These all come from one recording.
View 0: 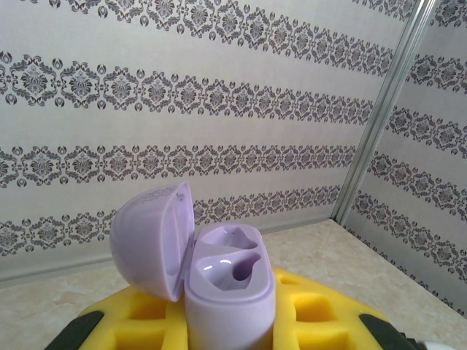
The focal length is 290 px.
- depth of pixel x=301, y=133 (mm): 721
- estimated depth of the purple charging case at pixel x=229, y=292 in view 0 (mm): 58
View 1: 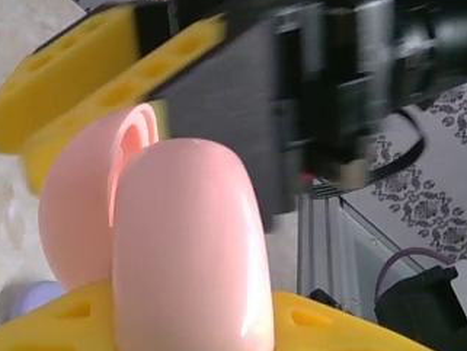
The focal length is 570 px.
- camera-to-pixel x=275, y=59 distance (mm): 151
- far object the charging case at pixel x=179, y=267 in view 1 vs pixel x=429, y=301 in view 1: pixel x=429, y=301 in view 1
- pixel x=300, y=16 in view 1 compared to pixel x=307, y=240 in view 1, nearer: pixel x=300, y=16 in view 1
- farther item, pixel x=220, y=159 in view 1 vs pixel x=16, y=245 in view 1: pixel x=16, y=245 in view 1
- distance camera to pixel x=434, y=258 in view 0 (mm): 725
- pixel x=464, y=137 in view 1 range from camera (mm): 727
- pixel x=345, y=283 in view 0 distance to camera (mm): 649
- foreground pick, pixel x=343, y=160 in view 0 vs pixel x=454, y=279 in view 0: pixel x=454, y=279 in view 0
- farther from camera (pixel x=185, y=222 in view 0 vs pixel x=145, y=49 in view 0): pixel x=145, y=49 in view 0
